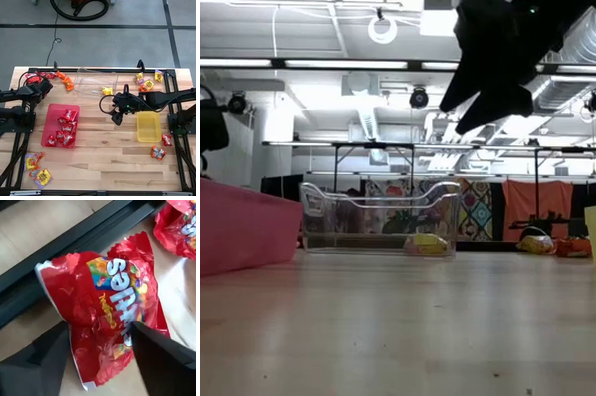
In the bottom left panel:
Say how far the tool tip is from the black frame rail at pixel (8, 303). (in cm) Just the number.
5.6
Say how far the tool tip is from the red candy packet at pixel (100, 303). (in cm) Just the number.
2.9
